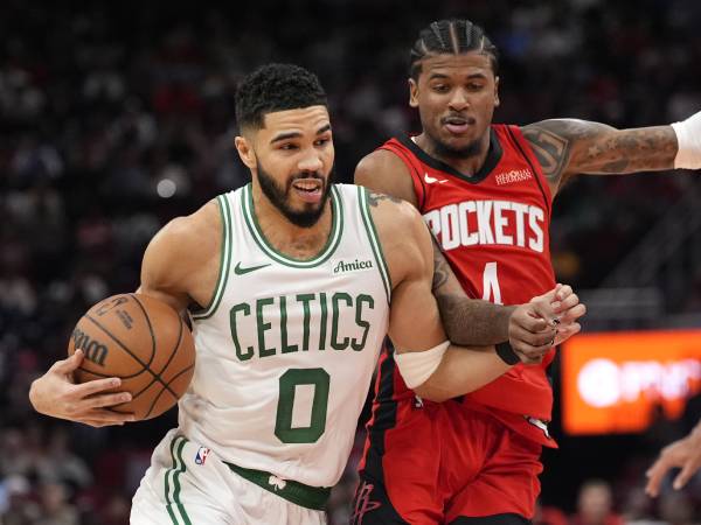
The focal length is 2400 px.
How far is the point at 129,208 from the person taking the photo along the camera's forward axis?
26.9m

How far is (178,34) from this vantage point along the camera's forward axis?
3325cm

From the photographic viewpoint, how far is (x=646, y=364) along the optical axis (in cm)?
2239

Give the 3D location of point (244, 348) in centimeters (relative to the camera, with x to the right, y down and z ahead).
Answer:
(-35, 29, 802)

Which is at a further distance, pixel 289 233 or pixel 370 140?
pixel 370 140

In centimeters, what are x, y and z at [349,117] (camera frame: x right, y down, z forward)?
(-1, -190, 3131)

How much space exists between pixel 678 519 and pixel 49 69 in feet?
48.5

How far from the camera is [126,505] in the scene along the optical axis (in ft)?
66.7

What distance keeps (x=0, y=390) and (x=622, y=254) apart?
24.9 ft

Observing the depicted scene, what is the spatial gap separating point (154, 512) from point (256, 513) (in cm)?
36

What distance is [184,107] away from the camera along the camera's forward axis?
1203 inches

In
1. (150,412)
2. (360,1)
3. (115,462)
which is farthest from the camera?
(360,1)

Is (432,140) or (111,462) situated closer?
(432,140)

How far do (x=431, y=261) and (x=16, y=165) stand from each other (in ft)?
65.3

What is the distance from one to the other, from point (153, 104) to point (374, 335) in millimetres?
22617

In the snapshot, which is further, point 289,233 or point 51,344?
point 51,344

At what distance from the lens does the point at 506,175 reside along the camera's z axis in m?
9.23

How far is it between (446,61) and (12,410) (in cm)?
1382

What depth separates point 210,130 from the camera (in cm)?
3005

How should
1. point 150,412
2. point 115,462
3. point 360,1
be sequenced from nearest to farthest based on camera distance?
point 150,412
point 115,462
point 360,1

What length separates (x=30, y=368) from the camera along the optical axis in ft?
73.3

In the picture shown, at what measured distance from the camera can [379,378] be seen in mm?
9312

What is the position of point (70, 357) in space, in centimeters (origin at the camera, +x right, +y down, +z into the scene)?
(-91, 31, 776)
